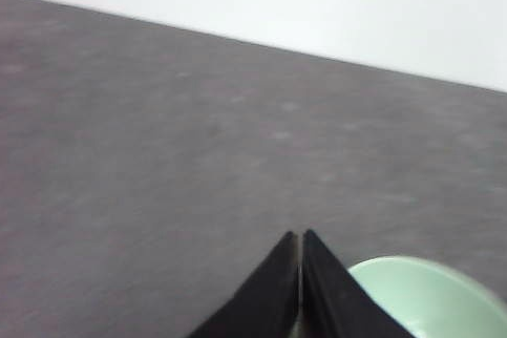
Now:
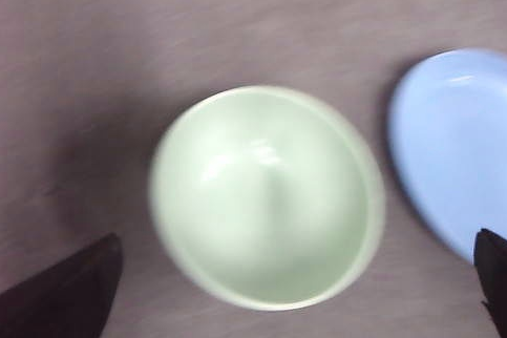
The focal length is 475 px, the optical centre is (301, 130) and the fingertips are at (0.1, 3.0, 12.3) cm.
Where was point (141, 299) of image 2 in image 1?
out of view
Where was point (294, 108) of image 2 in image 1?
[453, 286]
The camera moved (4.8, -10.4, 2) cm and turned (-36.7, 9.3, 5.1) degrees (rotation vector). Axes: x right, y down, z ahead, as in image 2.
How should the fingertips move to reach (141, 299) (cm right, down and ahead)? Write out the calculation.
In image 1: out of view, so can't triangulate
Depth by eye ~ 28.6 cm
Right of the camera ~ -9.5 cm
Down from the camera ~ 10.1 cm
Offset = (right, down, depth) - fingertips = (-9.5, 10.1, 28.6) - (0.1, 3.0, 12.3) = (-9.6, 7.1, 16.3) cm
Between the fingers? no
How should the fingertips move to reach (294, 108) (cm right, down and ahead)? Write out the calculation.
In image 1: (453, 286)
Lens distortion: small
Corrected for the turn = (453, 286) rotated by (36.7, -9.3, -5.1) degrees = (369, -40)
Shift in y = -40 - 108 = -148 px
Pixels from centre = -40 - 130 = -170 px
Depth = (focal length * move down - pixels from centre * move ahead) / shift = (475 * (-10.4) - (-170) * 2) / (-148) = (-4940 - (-340)) / (-148) = -4600 / (-148) = 31.1 cm
Right of the camera = (x - centre x) * depth / focal length = (294 - 301) * 31.1 / 475 = -0.5 cm
Down from the camera = (y - centre y) * depth / focal length = (108 - 130) * 31.1 / 475 = -1.4 cm
Offset = (right, down, depth) - fingertips = (-0.5, -1.4, 31.1) - (0.1, 3.0, 12.3) = (-0.6, -4.4, 18.8) cm
Between the fingers? no
